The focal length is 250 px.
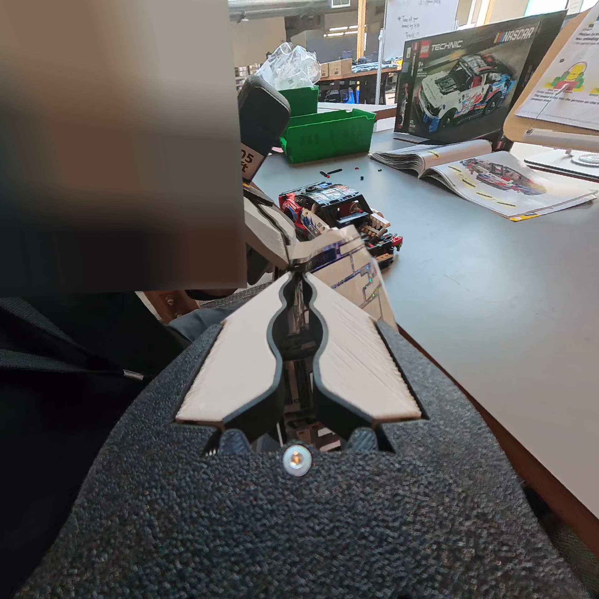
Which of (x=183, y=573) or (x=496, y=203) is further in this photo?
(x=496, y=203)

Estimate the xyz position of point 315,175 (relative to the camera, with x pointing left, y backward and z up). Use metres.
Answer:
(-0.046, -0.714, 0.352)

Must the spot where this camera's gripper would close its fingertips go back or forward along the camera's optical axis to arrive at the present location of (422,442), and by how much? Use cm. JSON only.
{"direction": "back", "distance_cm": 9.4}

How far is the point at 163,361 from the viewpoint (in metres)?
0.256

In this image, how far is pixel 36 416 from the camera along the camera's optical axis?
0.486ft

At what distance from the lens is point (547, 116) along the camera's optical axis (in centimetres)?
53.3

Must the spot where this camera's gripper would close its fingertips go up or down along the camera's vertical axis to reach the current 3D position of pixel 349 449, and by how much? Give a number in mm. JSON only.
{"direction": "down", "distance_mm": 49}

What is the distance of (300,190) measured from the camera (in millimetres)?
509

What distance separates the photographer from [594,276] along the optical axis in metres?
0.313

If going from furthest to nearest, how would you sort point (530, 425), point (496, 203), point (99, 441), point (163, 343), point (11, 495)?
point (496, 203) → point (163, 343) → point (530, 425) → point (99, 441) → point (11, 495)

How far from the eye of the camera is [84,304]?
206 mm

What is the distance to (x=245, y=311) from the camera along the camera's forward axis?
10.2 centimetres

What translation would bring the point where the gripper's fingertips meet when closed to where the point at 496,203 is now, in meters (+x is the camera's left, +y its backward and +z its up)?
(-0.374, -0.324, 0.167)

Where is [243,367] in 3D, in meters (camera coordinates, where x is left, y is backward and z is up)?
(0.017, -0.077, -0.021)

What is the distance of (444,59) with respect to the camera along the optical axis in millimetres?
749

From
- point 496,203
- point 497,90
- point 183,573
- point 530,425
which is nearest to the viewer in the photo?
point 183,573

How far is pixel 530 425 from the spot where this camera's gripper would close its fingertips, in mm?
221

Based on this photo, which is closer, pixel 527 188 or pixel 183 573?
pixel 183 573

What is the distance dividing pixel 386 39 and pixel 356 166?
3.133 meters

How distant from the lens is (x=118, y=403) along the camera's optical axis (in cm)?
19.5

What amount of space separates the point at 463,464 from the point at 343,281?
12.3 cm

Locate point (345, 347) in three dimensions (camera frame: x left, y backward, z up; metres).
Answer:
(-0.015, -0.085, -0.016)

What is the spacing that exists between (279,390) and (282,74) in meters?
1.161

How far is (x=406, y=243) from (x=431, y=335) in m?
0.194

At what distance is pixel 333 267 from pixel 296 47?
1.092 m

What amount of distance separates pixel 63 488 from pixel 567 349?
41.3 centimetres

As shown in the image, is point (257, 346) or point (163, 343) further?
point (163, 343)
